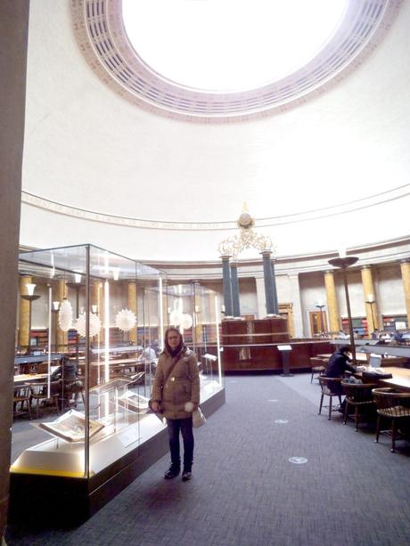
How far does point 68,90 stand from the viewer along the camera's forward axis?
1281 centimetres

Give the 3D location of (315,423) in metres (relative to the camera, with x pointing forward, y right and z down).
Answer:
(5.87, 1.90, 2.57)

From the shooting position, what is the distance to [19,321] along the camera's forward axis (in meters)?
14.3

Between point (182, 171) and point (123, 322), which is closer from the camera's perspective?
point (123, 322)

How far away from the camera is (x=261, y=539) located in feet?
8.76

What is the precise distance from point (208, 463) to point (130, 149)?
617 inches

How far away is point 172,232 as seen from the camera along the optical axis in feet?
66.8

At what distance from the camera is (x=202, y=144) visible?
1778 centimetres

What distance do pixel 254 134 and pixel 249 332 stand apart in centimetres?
1027

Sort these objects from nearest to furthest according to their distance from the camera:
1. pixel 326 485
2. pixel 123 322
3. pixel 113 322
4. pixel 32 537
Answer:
pixel 32 537, pixel 326 485, pixel 123 322, pixel 113 322

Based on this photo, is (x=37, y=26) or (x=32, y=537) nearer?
(x=32, y=537)

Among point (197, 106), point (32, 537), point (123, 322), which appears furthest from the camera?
point (197, 106)

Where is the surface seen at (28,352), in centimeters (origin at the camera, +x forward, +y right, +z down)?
(1163, -596, 269)

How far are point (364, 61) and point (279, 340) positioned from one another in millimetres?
11069

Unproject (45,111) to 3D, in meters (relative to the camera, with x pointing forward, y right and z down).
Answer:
(13.12, -6.11, -6.16)

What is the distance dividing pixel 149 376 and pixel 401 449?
4357 mm

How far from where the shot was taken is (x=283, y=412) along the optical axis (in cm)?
668

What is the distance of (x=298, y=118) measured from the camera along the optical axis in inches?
639

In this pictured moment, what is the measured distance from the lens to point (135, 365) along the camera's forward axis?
30.2 ft

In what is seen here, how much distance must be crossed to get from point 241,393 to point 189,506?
5.96 m

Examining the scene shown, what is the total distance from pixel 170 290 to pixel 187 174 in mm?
12559

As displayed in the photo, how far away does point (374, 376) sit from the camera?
5.34 meters

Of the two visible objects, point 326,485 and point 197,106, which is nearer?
point 326,485
